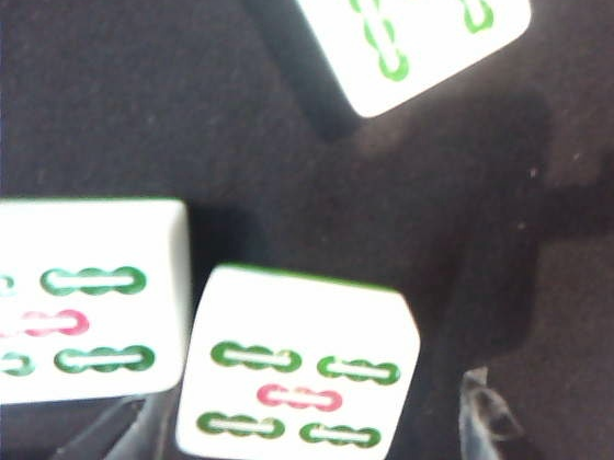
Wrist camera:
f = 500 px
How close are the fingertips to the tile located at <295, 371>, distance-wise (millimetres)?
9 millimetres.
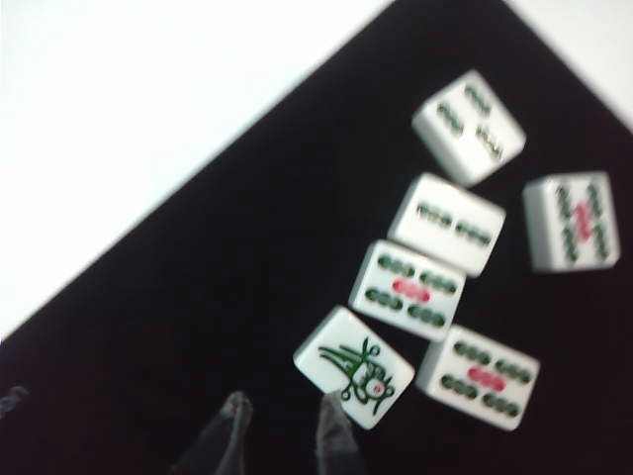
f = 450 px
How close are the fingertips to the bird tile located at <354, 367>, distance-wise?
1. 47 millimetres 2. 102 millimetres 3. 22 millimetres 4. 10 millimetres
2.
